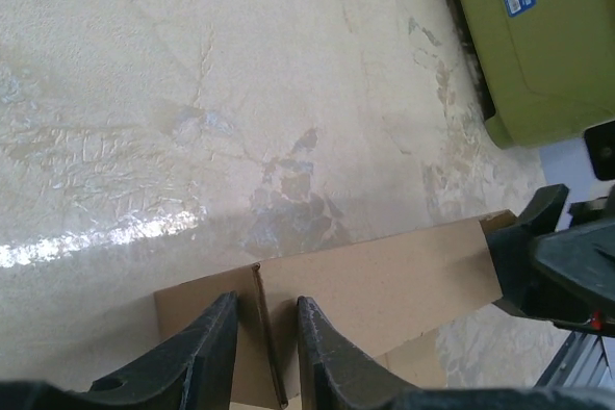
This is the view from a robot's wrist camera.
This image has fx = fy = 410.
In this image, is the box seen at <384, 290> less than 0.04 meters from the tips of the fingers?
no
